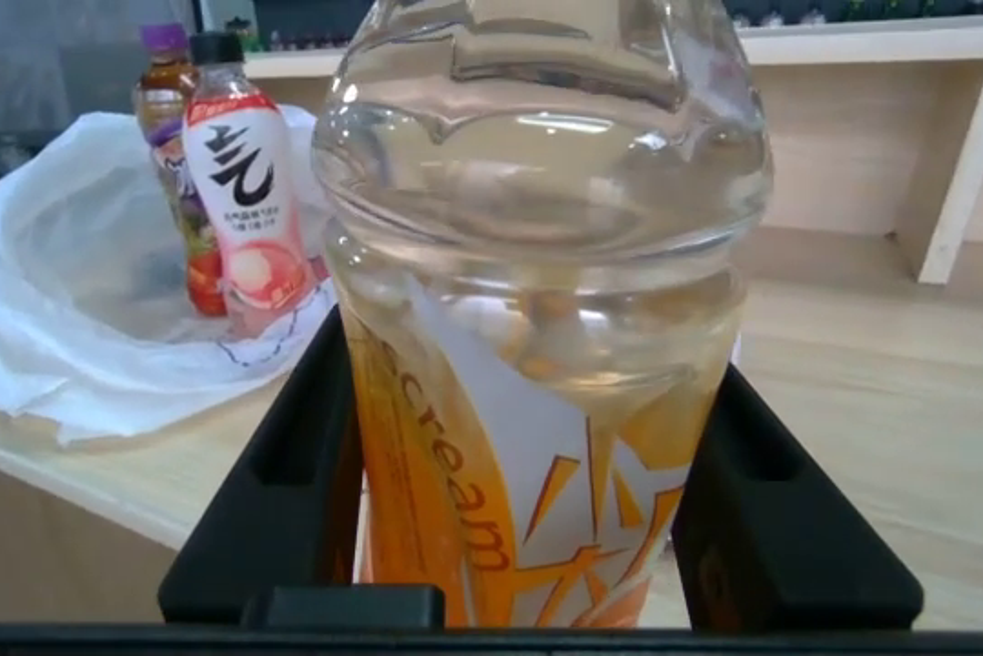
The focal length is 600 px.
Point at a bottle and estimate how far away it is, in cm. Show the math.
Location: (235, 126)
Edges: (199, 190), (291, 174)
Size in the image = sqrt((291 - 199)^2 + (190 - 174)^2) = 93 px
Real size ≈ 5.9 cm
Distance from the camera = focal length * real size / size in the image = 600 * 5.9 / 93 = 38.1 cm
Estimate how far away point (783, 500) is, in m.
0.079
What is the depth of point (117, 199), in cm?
52.9
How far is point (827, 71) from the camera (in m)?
0.521
